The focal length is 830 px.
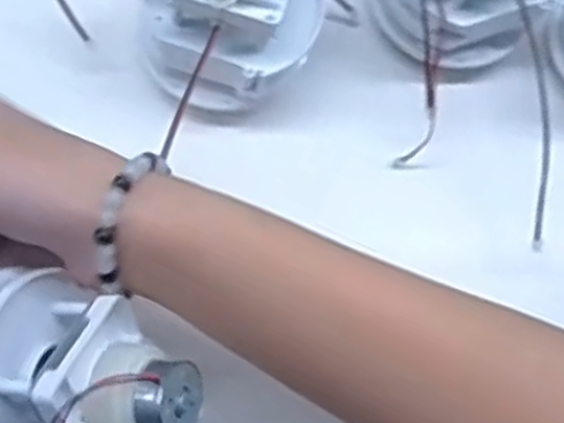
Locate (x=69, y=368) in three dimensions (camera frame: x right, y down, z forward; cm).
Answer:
(-6.0, 4.4, 23.0)

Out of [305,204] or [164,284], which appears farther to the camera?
[305,204]

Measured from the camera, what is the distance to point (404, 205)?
0.364m

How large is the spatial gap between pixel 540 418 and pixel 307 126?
0.163 meters

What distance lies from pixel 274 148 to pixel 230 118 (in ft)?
0.076

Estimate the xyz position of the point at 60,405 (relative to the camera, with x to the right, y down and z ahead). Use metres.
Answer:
(-0.061, 0.053, 0.223)

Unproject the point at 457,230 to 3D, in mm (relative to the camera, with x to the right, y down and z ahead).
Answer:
(74, 8, 366)

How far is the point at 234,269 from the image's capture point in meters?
0.244

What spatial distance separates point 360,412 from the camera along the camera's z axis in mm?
244

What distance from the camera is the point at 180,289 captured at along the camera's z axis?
0.245 meters

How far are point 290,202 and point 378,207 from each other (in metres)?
0.038

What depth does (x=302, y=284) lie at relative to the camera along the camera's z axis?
24.5 cm

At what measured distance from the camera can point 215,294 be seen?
24.6 centimetres

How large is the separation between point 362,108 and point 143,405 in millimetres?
175

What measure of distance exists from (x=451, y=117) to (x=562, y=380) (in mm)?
151

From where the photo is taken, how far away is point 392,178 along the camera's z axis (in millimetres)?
362

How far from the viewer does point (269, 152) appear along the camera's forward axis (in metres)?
0.353

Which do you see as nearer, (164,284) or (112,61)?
(164,284)

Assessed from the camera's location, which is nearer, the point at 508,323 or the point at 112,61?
the point at 508,323

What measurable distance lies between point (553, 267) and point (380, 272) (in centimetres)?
14.6

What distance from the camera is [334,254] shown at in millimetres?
247
